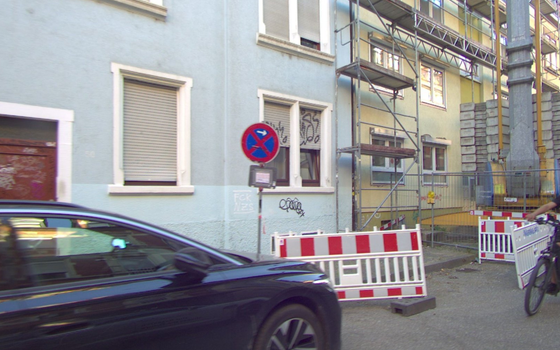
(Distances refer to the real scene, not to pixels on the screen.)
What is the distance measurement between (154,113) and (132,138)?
64cm

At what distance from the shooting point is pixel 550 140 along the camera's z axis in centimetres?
1082

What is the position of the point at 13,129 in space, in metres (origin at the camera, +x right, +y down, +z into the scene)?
(-4.20, -0.69, 5.25)

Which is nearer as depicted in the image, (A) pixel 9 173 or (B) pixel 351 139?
(A) pixel 9 173

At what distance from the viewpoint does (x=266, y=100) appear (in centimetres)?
806

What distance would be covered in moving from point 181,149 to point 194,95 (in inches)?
43.1

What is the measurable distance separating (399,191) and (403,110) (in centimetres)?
259

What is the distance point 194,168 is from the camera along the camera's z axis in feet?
22.7

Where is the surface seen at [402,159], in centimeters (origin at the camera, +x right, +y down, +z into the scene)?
(401, -50, 1138)

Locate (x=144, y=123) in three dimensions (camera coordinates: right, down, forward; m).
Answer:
(-2.59, -0.95, 6.45)

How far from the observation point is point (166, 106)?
6.78m

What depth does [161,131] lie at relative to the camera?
6.67 metres

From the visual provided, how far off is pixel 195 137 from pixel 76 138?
2149 mm

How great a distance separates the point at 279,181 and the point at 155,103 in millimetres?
3310

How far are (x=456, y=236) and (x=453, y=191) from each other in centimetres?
298

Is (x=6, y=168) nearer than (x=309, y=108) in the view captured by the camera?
Yes

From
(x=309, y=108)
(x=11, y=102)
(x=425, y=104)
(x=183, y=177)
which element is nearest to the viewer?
(x=11, y=102)

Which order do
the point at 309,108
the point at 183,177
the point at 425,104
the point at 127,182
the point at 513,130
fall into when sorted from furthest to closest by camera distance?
the point at 425,104, the point at 513,130, the point at 309,108, the point at 183,177, the point at 127,182

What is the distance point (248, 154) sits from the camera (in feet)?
16.4

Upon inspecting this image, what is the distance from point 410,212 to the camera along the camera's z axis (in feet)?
37.9

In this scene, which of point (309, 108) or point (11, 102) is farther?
point (309, 108)

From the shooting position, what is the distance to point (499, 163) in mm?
10460

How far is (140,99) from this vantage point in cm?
647
